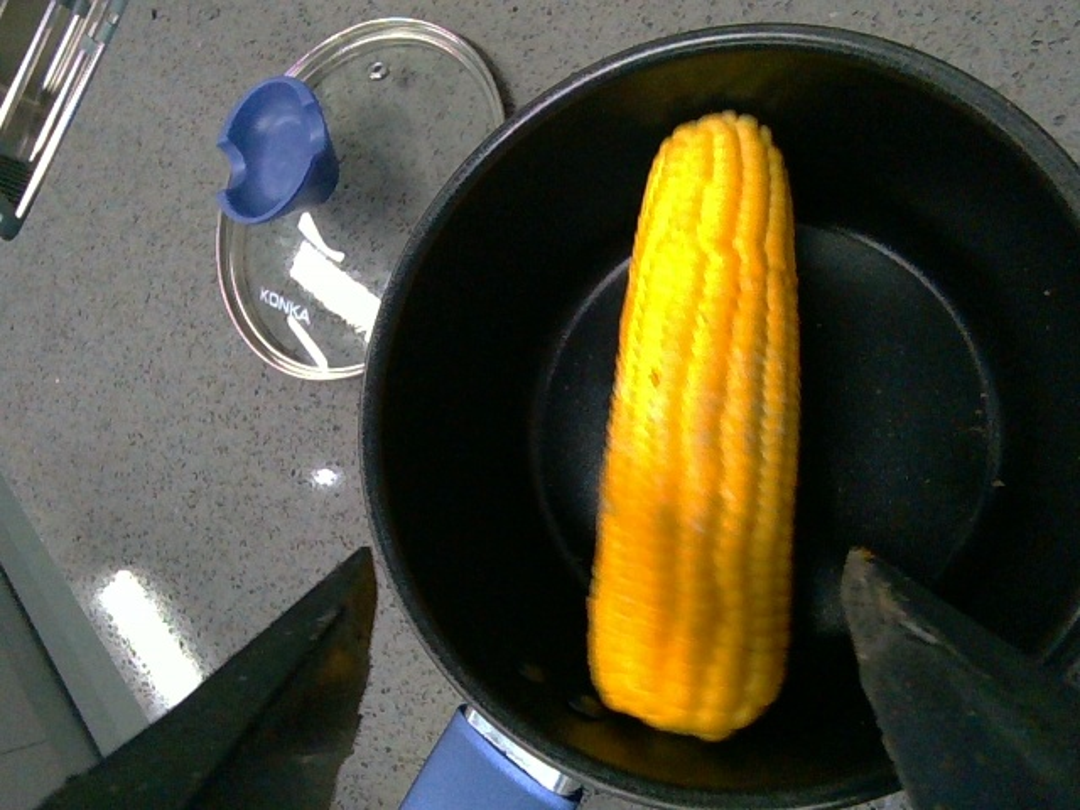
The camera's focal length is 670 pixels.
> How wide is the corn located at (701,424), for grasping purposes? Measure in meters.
0.049
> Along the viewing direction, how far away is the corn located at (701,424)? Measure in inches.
6.5
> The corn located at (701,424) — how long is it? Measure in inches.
6.3
